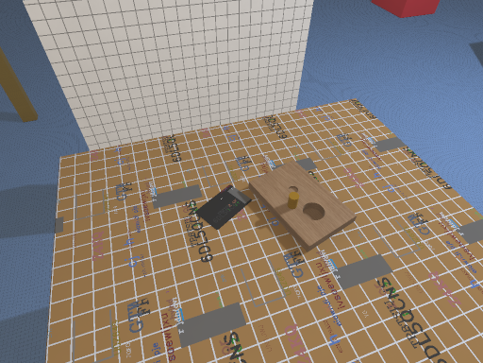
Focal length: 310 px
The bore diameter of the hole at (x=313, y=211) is 4 centimeters.
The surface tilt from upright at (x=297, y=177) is 90 degrees.
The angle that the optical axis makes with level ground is 47 degrees.
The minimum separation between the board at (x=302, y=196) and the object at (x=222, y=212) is 1 centimeter.
